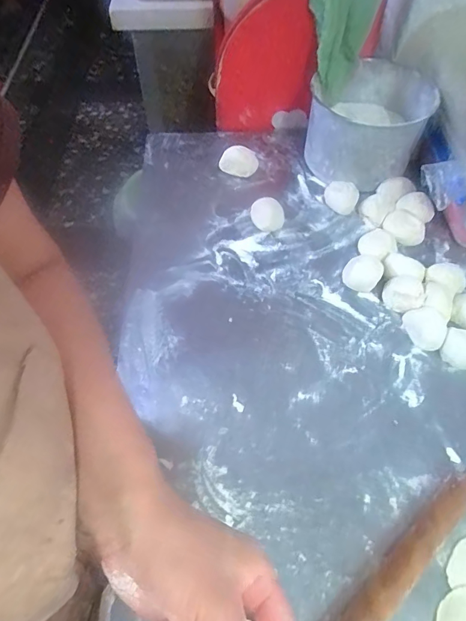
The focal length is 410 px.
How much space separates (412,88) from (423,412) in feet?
1.827

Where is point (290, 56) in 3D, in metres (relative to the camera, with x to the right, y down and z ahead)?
(0.105, -0.467, 0.748)

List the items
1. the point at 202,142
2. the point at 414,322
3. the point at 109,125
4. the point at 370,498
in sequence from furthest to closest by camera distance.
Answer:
the point at 109,125 > the point at 202,142 > the point at 414,322 > the point at 370,498

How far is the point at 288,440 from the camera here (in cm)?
52.2

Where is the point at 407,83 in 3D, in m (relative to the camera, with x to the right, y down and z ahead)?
(0.307, -0.400, 0.716)

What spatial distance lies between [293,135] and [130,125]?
1.690m

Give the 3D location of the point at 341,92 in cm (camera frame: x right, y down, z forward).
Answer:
(20.7, -41.3, 77.4)

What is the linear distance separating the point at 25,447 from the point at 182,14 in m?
1.270

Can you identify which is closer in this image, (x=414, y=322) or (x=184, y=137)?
(x=414, y=322)

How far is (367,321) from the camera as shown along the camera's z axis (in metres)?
0.614

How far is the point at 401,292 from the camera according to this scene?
2.021 ft

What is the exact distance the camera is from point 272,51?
765 mm

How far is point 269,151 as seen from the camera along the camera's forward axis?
84.9 centimetres

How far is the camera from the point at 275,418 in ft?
1.764

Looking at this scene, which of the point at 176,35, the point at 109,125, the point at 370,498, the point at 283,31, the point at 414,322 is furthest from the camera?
the point at 109,125

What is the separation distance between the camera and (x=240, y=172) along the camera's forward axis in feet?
2.564

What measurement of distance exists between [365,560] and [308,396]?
195 mm

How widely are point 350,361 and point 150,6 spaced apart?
115.5cm

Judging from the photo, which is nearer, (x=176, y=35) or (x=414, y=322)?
(x=414, y=322)

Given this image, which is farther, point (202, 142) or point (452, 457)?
point (202, 142)

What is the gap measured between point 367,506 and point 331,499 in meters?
0.041

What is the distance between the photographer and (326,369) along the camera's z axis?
575 mm

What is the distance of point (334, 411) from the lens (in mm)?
543
